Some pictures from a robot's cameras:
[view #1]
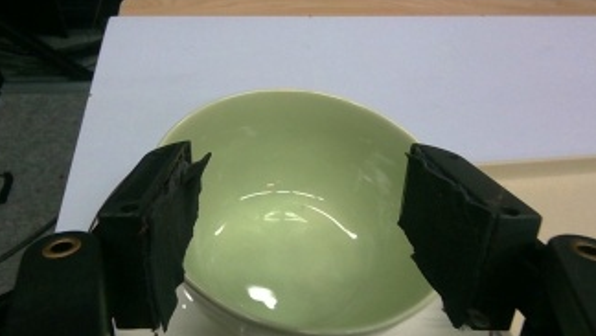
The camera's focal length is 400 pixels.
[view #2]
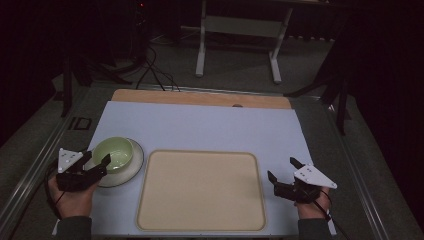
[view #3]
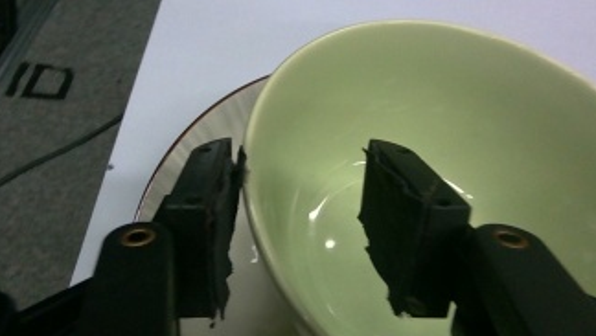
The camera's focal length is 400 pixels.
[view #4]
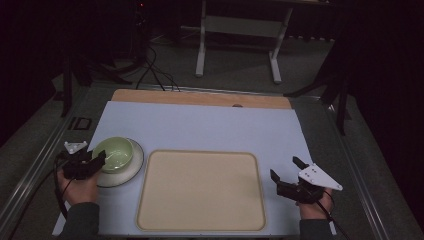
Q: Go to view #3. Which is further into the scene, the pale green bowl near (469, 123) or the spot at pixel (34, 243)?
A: The spot at pixel (34, 243)
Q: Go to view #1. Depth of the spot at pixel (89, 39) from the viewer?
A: 121.0 cm
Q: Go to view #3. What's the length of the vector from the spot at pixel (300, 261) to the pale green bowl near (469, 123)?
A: 8.4 cm
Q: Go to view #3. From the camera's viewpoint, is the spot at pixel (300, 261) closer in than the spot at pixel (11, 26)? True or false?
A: True
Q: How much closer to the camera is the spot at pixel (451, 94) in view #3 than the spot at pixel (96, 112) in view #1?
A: 11.9 cm
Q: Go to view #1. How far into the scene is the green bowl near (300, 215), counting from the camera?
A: 22.8 cm
